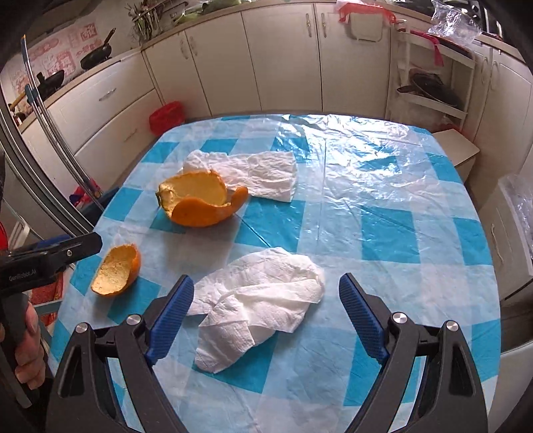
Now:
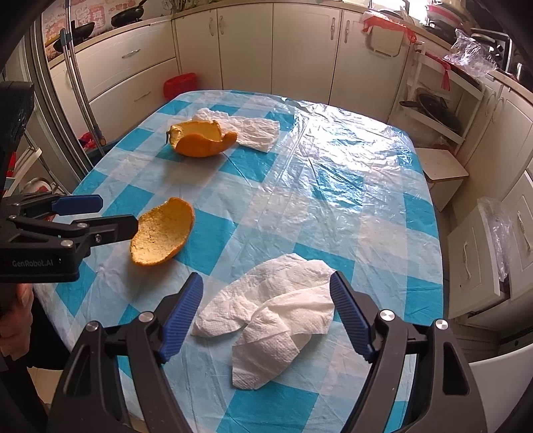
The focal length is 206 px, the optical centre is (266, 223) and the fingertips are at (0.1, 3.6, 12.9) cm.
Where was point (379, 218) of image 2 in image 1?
[437, 264]
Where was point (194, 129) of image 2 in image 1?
[190, 186]
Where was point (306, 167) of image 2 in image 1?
[345, 214]
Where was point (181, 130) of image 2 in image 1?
[173, 189]
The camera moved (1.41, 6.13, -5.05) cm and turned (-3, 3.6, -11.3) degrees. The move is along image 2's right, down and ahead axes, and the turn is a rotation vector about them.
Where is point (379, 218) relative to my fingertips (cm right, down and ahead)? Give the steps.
Match in image 1: (437, 264)
Lens distortion: too large to triangulate
Depth ~ 18.9 cm
Right of the camera ~ 11.6 cm
Down from the camera ~ -0.5 cm
Offset = (right, down, depth) - fingertips = (11.6, -0.5, 18.9) - (0.1, 3.6, 12.9) = (11.5, -4.1, 6.0) cm
If I closed now, would that point be between the fingertips? no
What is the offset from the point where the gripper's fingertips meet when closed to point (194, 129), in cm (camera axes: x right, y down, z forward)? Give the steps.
Match in image 1: (190, 186)
Lens distortion: too large to triangulate
Depth ~ 25.3 cm
Right of the camera ~ -10.1 cm
Down from the camera ~ -13.1 cm
Offset = (right, down, depth) - fingertips = (-10.1, -13.1, 25.3) - (0.1, 3.6, 12.9) = (-10.2, -16.7, 12.4) cm
If I closed now, would that point be between the fingertips? no
